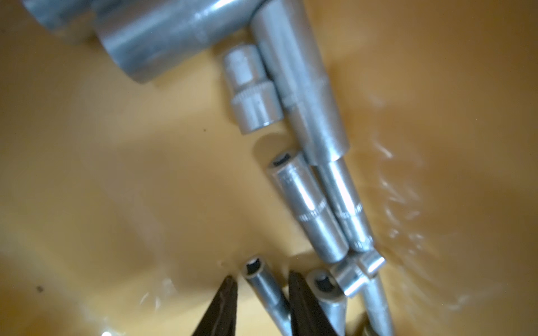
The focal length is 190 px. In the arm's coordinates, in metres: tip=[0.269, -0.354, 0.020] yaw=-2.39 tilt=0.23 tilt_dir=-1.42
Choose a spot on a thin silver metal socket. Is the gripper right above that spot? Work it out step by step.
Thin silver metal socket: pixel (263, 287)
Spot straight below the gripper: (266, 276)
Gap right in the picture ≈ -0.002 m
Gap up in the picture ≈ 0.003 m
Picture right, in the arm's axes = (cos(yaw), sin(yaw)) = (cos(-2.39), sin(-2.39)) = (-0.731, -0.683)
Picture up, in the arm's axes = (-sin(yaw), cos(yaw)) = (0.683, -0.731)
Move = gap right × picture right + gap up × picture up = -0.002 × (-0.731, -0.683) + 0.003 × (0.683, -0.731) = (0.004, -0.001) m
Goal = tip + move = (0.269, -0.354) + (0.004, -0.001) = (0.273, -0.355) m
Distance to move = √(0.004² + (-0.001)²) = 0.004 m
Lined up (within 0.02 m)? 0.004 < 0.02, so yes
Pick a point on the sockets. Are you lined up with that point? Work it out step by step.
Sockets: pixel (308, 210)
Spot straight below the gripper: (266, 276)
Gap right in the picture ≈ 0.016 m
Gap up in the picture ≈ 0.039 m
Picture right, in the arm's axes = (cos(yaw), sin(yaw)) = (cos(-2.39), sin(-2.39)) = (-0.731, -0.683)
Picture up, in the arm's axes = (-sin(yaw), cos(yaw)) = (0.683, -0.731)
Move = gap right × picture right + gap up × picture up = 0.016 × (-0.731, -0.683) + 0.039 × (0.683, -0.731) = (0.015, -0.039) m
Goal = tip + move = (0.269, -0.354) + (0.015, -0.039) = (0.284, -0.393) m
Distance to move = √(0.015² + (-0.039)²) = 0.042 m
Lined up (within 0.02 m)? 0.042 ≥ 0.02, so no
